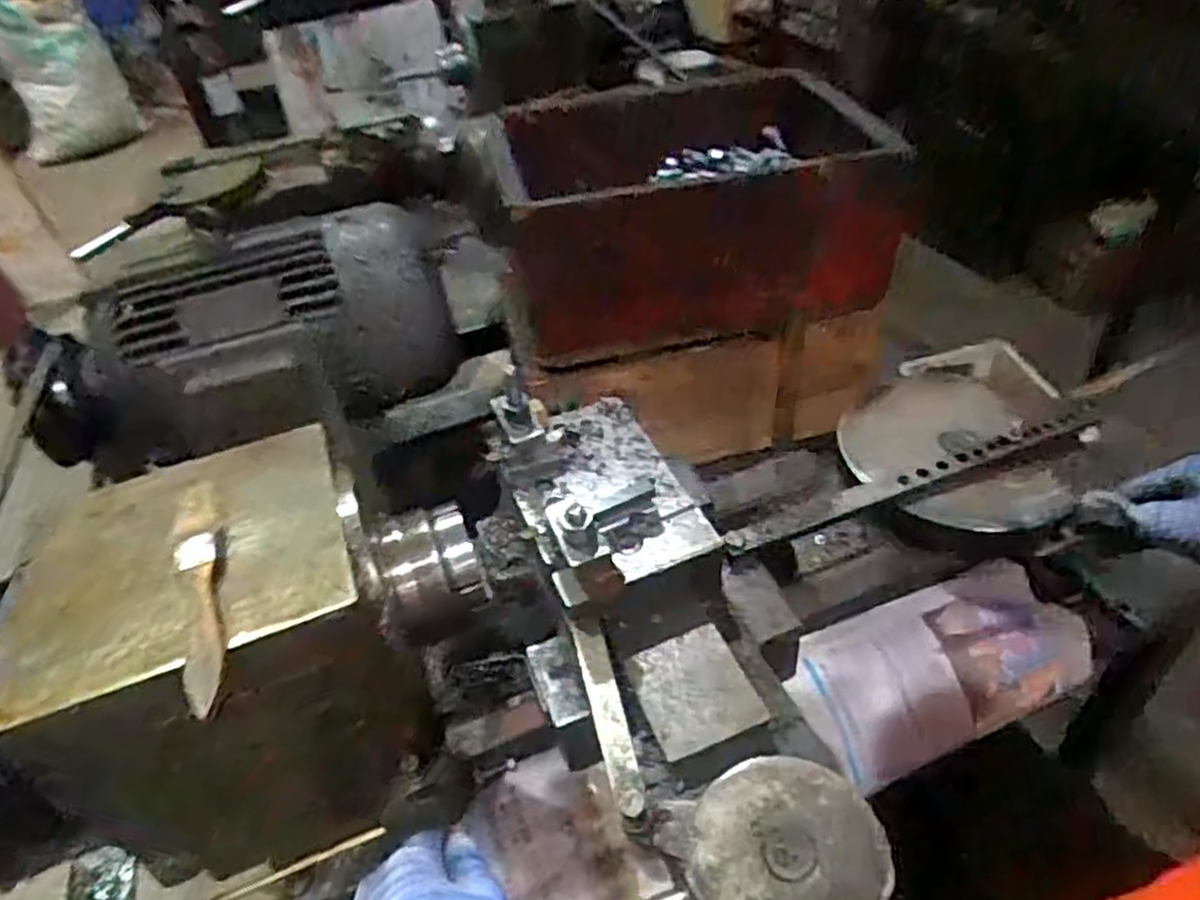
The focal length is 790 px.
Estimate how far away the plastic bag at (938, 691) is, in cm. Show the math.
Edges: (821, 742), (1076, 612)
Physical span across the line of sight ≈ 23.1 cm
Apparent span = √((1076 − 821)² + (742 − 612)²) = 286 px
Distance = focal length × physical span ÷ apparent span = 790 × 23.1 ÷ 286 = 63.8 cm
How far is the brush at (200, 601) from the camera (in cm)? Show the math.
Edges: (196, 485), (201, 720)
Physical span across the line of sight ≈ 12.0 cm
Apparent span = √((201 − 196)² + (720 − 485)²) = 235 px
Distance = focal length × physical span ÷ apparent span = 790 × 12.0 ÷ 235 = 40.3 cm
